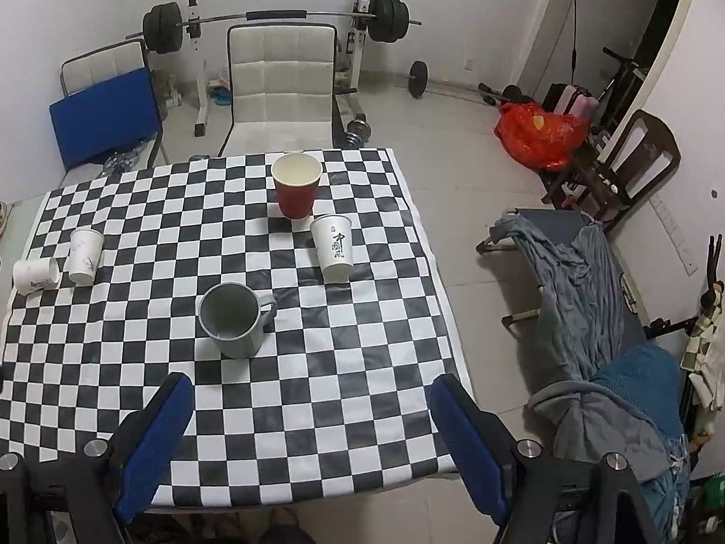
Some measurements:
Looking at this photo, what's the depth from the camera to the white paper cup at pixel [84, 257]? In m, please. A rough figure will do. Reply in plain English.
The white paper cup at pixel [84, 257] appears at a camera distance of 0.56m.
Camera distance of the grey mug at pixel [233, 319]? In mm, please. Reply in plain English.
Relative to the camera, the grey mug at pixel [233, 319] sits at a depth of 517mm.
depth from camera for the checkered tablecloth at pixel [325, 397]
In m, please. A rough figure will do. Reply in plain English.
In camera coordinates, the checkered tablecloth at pixel [325, 397] has a depth of 0.52m.
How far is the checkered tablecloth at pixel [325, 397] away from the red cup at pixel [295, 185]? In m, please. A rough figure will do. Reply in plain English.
The direct distance between the checkered tablecloth at pixel [325, 397] and the red cup at pixel [295, 185] works out to 0.37m.
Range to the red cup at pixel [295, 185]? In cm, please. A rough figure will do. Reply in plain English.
Measured from the camera, the red cup at pixel [295, 185] is 60cm away.
